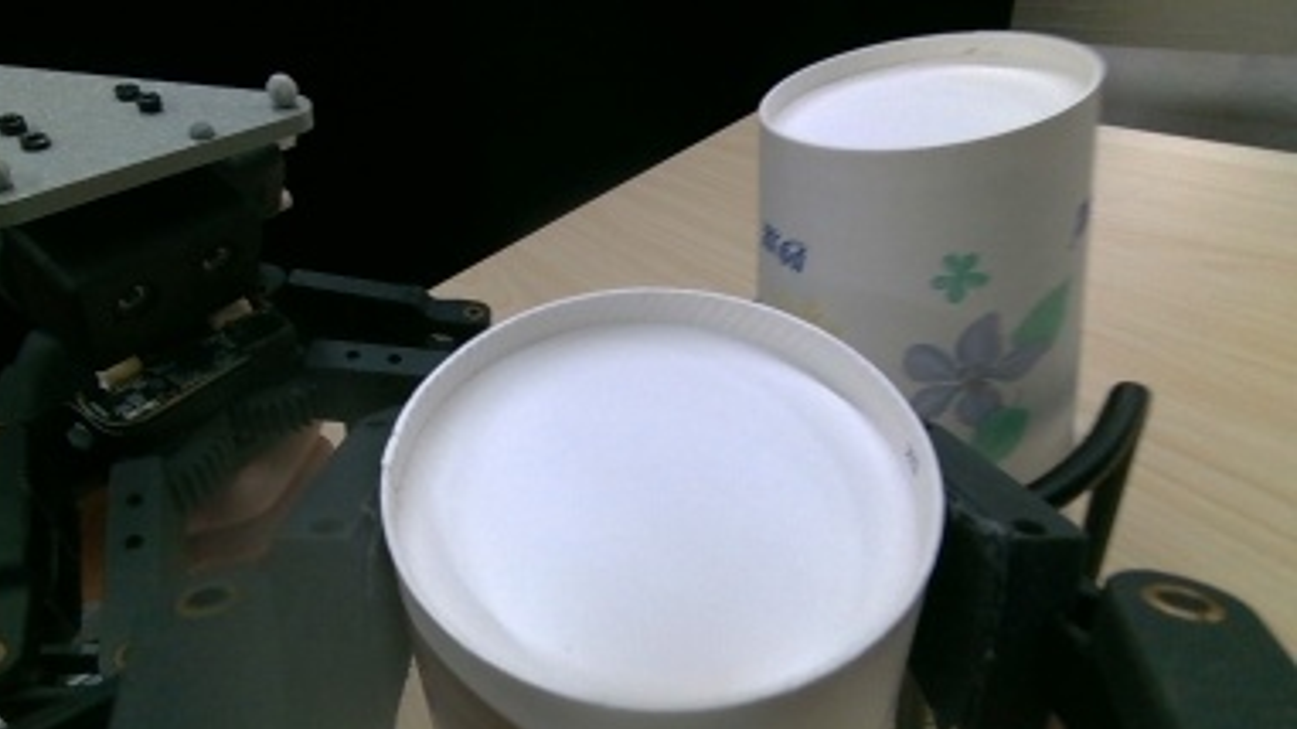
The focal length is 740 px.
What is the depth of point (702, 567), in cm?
6.8
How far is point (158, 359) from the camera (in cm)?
16.1
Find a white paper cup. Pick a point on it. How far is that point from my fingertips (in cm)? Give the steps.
Where the fingertips would meet: at (631, 465), depth ≈ 11.2 cm
White paper cup: at (662, 509), depth ≈ 7.2 cm
Ahead = object depth - fingertip depth = 7.2 - 11.2 = -4.0 cm
Right of the fingertips ≈ 0.0 cm
Down from the fingertips ≈ 0.1 cm
Distance = √(ahead² + right² + down²) = √((-4.0)² + 0.0² + 0.1²) = 4.0 cm
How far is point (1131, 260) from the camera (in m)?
0.355
